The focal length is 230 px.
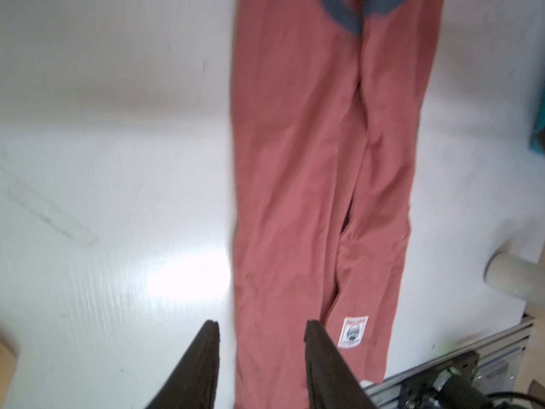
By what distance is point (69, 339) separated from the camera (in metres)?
0.190

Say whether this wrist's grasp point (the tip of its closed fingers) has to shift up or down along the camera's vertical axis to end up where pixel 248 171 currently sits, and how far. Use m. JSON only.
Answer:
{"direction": "up", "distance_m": 0.079}

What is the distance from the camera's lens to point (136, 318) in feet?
0.689

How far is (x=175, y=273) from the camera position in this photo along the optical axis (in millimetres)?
214

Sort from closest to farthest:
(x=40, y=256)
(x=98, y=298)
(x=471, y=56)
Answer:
(x=40, y=256)
(x=98, y=298)
(x=471, y=56)

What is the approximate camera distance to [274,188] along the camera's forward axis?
0.756 feet

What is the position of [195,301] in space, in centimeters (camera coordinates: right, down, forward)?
(-7.9, 9.2, 22.7)

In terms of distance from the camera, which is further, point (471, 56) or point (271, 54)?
point (471, 56)

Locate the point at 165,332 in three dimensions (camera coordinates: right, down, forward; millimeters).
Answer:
(-108, 119, 224)

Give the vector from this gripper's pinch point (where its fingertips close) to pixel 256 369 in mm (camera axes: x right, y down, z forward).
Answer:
(-14, 126, 168)

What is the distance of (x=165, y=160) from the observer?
0.626 ft

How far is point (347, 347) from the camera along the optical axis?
32.0 cm

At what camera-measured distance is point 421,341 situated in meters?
0.390

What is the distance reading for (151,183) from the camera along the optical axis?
7.50 inches

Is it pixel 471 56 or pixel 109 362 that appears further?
pixel 471 56

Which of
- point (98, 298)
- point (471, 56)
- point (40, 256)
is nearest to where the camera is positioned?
point (40, 256)

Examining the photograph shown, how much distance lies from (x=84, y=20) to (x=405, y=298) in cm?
45.9

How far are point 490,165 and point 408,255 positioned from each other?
18.6 cm

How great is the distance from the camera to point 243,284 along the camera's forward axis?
23.2 cm

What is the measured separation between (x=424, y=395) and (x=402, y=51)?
49.4 centimetres

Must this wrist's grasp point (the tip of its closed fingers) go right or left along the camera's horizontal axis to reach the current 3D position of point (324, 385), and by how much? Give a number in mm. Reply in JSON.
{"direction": "right", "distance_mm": 20}

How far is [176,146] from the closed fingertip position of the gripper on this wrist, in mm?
158

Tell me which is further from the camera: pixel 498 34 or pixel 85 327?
pixel 498 34

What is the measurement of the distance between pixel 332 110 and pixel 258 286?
185mm

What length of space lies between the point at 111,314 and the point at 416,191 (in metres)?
0.369

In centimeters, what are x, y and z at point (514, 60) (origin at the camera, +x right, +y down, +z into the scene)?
(33.6, -18.7, 33.1)

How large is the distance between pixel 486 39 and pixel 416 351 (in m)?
0.434
